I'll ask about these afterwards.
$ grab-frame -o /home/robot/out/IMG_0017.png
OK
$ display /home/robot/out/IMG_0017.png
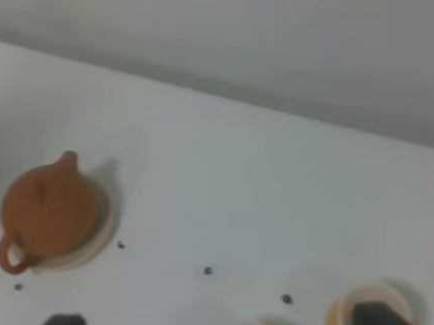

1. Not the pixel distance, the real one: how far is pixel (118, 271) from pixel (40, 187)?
110 mm
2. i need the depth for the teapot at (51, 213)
561 mm
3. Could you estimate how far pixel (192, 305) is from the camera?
554 mm
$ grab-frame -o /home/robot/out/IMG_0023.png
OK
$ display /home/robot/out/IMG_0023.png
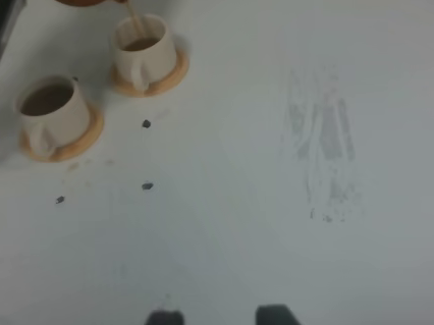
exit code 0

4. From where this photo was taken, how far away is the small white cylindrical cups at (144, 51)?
527 mm
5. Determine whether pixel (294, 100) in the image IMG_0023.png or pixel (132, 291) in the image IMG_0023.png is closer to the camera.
Pixel (132, 291) in the image IMG_0023.png
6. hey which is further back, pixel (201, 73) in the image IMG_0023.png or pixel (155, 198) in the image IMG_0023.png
Pixel (201, 73) in the image IMG_0023.png
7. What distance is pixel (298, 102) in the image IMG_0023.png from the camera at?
521 mm
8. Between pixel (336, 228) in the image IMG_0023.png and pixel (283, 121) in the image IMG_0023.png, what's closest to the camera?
Pixel (336, 228) in the image IMG_0023.png
